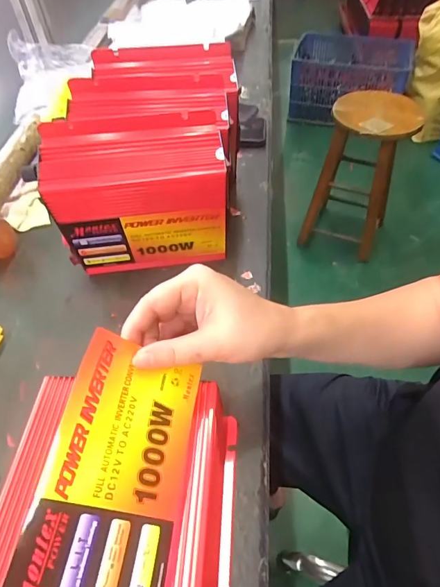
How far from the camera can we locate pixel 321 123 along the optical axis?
2.169 m

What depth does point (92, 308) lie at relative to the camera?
1.462 feet

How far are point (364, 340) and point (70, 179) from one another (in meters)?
0.294

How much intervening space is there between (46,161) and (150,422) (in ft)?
0.857

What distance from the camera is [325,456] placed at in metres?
0.489

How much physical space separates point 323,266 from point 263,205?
965 mm

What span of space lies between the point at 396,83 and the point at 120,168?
1987 mm

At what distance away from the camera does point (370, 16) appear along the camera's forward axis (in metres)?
2.081

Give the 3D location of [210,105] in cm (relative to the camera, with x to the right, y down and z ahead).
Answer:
(-0.9, -19.3, 43.6)

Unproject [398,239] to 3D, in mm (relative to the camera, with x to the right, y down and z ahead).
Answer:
(695, -205, 1529)

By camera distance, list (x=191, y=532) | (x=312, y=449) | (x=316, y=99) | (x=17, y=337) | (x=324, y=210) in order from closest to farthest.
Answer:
(x=191, y=532) → (x=17, y=337) → (x=312, y=449) → (x=324, y=210) → (x=316, y=99)

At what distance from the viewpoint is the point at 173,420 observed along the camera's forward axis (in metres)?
0.258

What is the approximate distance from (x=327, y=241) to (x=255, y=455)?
1.333m

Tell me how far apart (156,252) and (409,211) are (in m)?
1.520

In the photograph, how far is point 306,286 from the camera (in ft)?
4.637

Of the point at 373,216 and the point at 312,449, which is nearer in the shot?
the point at 312,449

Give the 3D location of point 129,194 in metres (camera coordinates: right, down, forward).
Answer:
(-0.083, -0.089, 0.377)

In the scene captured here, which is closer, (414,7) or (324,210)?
(324,210)

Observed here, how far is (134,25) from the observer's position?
929 mm

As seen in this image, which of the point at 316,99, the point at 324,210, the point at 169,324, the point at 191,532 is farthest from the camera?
the point at 316,99

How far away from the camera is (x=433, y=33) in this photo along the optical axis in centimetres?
169.2

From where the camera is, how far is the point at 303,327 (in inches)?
11.70

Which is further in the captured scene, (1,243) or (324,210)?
(324,210)
